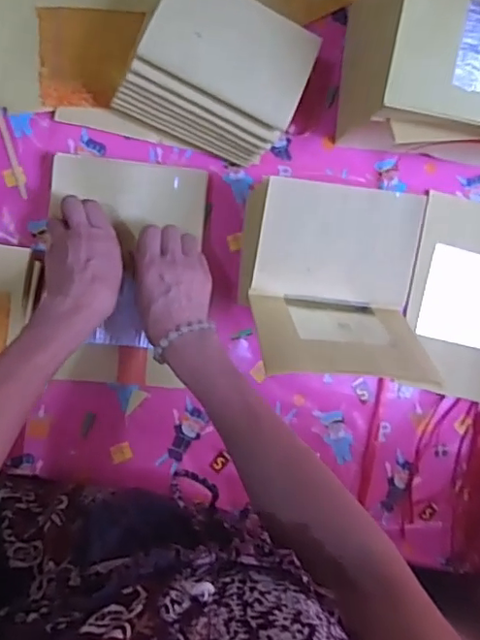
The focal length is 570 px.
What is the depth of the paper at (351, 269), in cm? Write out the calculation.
Edges: (336, 184), (336, 374)
Actual size ≈ 17.8 cm
Size in pixels = 374 − 184 = 190 px
Depth = focal length × actual size ÷ size in pixels = 570 × 17.8 ÷ 190 = 53.4 cm
